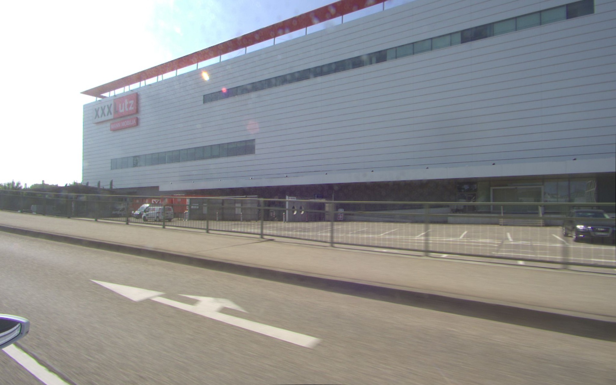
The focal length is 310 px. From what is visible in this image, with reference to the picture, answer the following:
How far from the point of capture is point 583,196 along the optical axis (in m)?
32.4

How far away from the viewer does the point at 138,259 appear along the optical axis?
7.70m

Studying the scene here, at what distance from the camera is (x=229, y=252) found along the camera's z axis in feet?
24.8

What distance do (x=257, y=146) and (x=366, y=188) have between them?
2043 centimetres

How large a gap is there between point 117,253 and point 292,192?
42.0 metres

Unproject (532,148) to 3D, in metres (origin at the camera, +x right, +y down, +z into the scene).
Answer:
(24.30, -5.18, 34.10)

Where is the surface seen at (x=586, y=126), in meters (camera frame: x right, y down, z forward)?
(28.17, -6.97, 31.92)

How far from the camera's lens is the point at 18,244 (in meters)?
9.68

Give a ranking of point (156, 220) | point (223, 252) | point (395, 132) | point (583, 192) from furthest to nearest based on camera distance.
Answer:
point (395, 132)
point (583, 192)
point (156, 220)
point (223, 252)

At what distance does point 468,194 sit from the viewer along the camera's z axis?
1478 inches

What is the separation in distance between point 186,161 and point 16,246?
2179 inches

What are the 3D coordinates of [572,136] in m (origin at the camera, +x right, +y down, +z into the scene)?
(27.22, -6.16, 32.46)

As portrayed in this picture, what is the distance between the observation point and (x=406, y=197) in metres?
41.4

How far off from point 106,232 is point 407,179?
31.0 m

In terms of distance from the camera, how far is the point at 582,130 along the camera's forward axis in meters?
32.1

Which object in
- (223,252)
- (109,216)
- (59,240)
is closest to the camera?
(223,252)

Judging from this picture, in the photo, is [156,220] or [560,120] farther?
[560,120]

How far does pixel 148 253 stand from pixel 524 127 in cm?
3939

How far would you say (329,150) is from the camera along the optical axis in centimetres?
4639

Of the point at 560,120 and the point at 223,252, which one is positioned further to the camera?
the point at 560,120

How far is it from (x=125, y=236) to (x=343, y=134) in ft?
125

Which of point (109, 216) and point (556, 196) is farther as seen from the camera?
point (556, 196)

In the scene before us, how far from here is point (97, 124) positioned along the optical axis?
79.1 m
